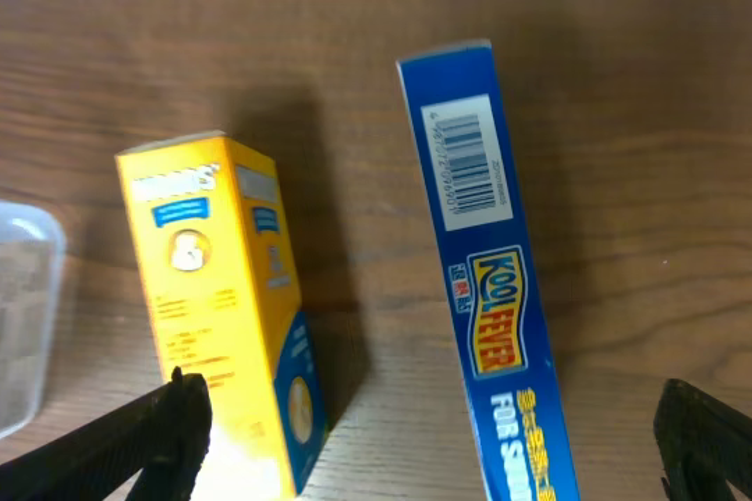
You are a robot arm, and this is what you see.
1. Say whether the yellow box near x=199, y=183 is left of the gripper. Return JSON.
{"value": true}
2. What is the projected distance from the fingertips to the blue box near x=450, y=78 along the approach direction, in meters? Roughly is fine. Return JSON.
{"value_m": 0.06}
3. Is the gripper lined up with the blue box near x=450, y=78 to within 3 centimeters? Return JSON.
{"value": false}
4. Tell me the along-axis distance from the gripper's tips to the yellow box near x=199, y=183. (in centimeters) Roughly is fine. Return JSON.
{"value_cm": 9}
